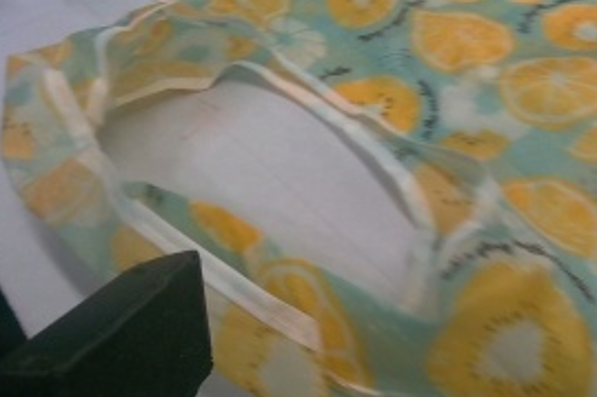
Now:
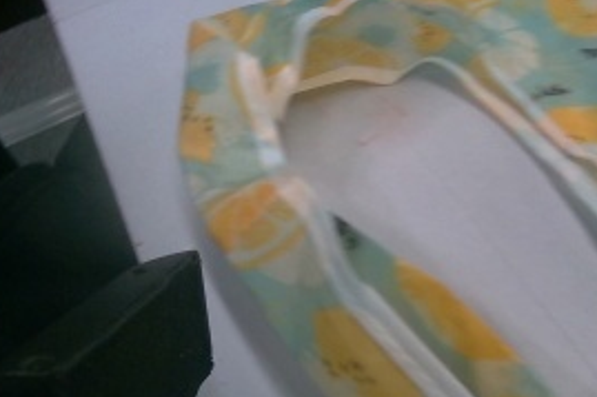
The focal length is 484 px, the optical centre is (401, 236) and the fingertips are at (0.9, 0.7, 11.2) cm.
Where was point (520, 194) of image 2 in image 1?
[314, 150]
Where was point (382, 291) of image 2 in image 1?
[176, 223]
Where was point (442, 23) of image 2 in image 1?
[240, 33]
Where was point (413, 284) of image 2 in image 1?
[204, 216]
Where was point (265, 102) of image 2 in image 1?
[75, 106]
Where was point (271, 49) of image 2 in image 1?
[82, 67]
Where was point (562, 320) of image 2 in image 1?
[348, 234]
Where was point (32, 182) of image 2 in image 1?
out of view
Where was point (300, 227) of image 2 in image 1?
[96, 182]
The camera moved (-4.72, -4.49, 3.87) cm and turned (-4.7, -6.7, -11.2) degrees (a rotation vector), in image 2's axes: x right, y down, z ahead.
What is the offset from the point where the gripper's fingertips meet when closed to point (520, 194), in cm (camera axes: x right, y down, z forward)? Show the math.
In image 1: (314, 150)
Lens distortion: small
With the camera's turn undone = (314, 150) rotated by (4.7, 6.7, 11.2) degrees = (392, 100)
Disparity in x = 392 - 520 = -128 px
Pixels from centre = 392 - 401 = -9 px
Depth = (focal length * move right - pixels from centre * move ahead) / disparity = (484 * (-4.72) - (-9) * 3.87) / (-128) = (-2284.48 - (-34.83)) / (-128) = -2249.65 / (-128) = 17.6 cm
Right of the camera = (x - centre x) * depth / focal length = (520 - 401) * 17.6 / 484 = 4.3 cm
Down from the camera = (y - centre y) * depth / focal length = (194 - 236) * 17.6 / 484 = -1.5 cm
From the fingertips = (right, down, depth) - fingertips = (4.3, -1.5, 17.6) - (0.9, 0.7, 11.2) = (3.4, -2.2, 6.4) cm
Would closing now pinch that exact spot? no
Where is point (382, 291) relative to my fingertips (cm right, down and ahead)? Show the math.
In image 1: (176, 223)
Lens distortion: small
With the camera's turn undone = (176, 223) rotated by (4.7, 6.7, 11.2) degrees = (250, 148)
Disparity in y = 148 - 291 = -143 px
Pixels from centre = 148 - 236 = -88 px
Depth = (focal length * move down - pixels from centre * move ahead) / disparity = (484 * (-4.49) - (-88) * 3.87) / (-143) = (-2173.16 - (-340.56)) / (-143) = -1832.6 / (-143) = 12.8 cm
Right of the camera = (x - centre x) * depth / focal length = (382 - 401) * 12.8 / 484 = -0.5 cm
Down from the camera = (y - centre y) * depth / focal length = (291 - 236) * 12.8 / 484 = 1.5 cm
From the fingertips = (right, down, depth) - fingertips = (-0.5, 1.5, 12.8) - (0.9, 0.7, 11.2) = (-1.4, 0.8, 1.6) cm
Would closing now pinch that exact spot? maybe
